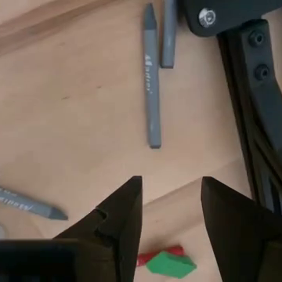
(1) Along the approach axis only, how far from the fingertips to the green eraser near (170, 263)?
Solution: Approximately 6.6 cm.
